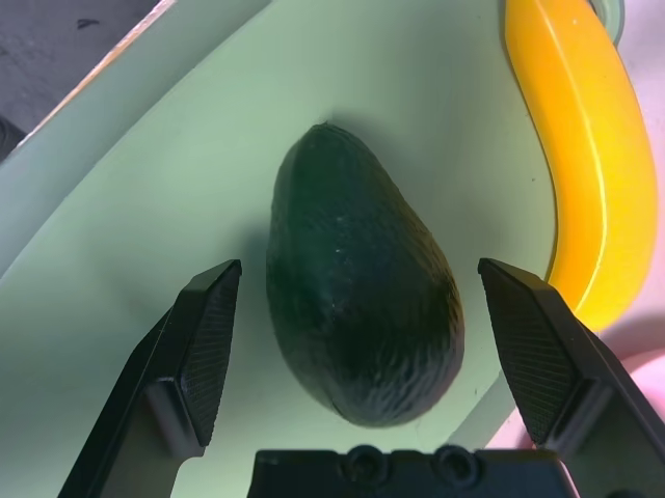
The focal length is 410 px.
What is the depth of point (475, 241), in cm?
17.8
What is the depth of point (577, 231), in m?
0.184
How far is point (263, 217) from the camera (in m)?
0.150
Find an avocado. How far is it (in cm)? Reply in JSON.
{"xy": [364, 296], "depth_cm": 10.8}
